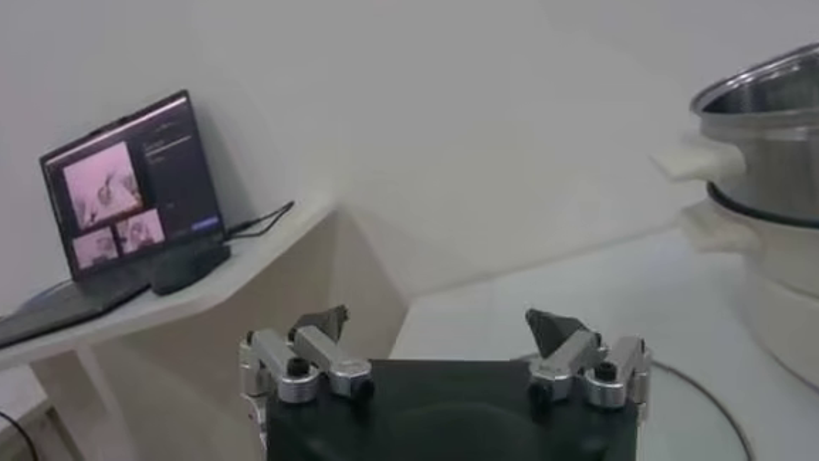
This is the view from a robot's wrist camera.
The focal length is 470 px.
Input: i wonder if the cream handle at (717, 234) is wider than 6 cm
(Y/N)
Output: N
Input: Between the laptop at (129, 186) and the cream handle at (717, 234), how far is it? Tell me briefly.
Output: Looks like 88.1 cm.
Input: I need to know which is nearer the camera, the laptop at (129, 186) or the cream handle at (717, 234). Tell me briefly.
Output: It looks like the cream handle is nearer.
